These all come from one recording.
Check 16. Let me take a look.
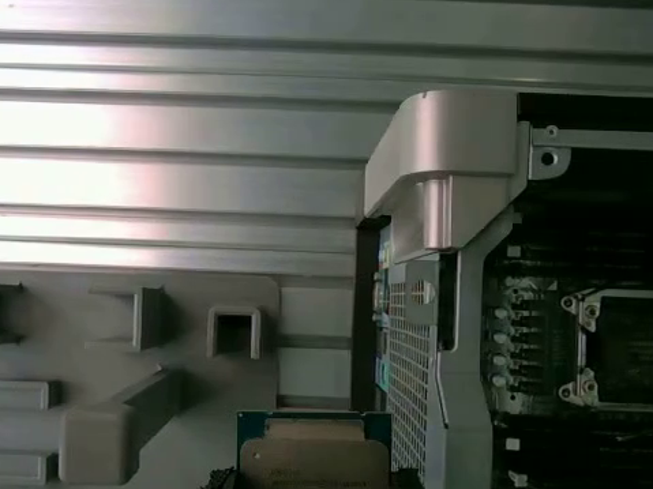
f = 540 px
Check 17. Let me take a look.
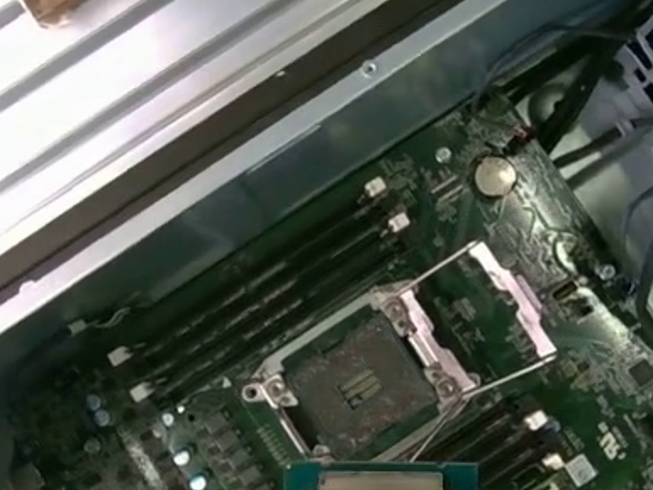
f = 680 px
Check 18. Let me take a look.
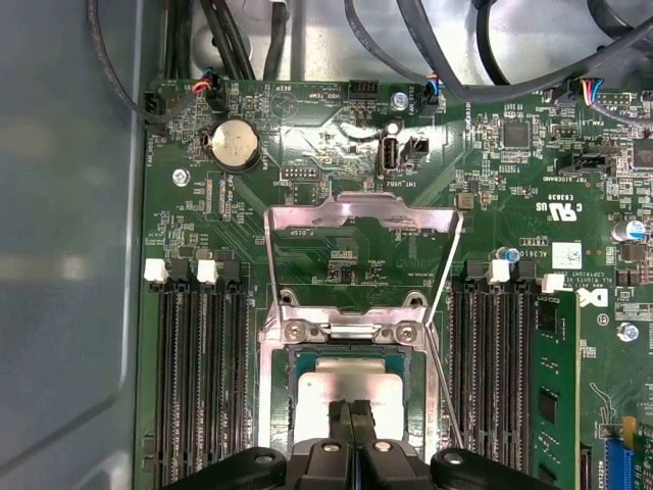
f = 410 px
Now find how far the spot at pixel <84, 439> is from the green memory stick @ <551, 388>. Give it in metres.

0.171 metres

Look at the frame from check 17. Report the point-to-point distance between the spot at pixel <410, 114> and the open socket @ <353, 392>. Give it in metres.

0.136 metres

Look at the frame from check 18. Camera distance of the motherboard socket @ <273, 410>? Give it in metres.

0.170 metres

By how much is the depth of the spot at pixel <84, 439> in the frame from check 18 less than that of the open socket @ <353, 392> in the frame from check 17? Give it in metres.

0.191 metres

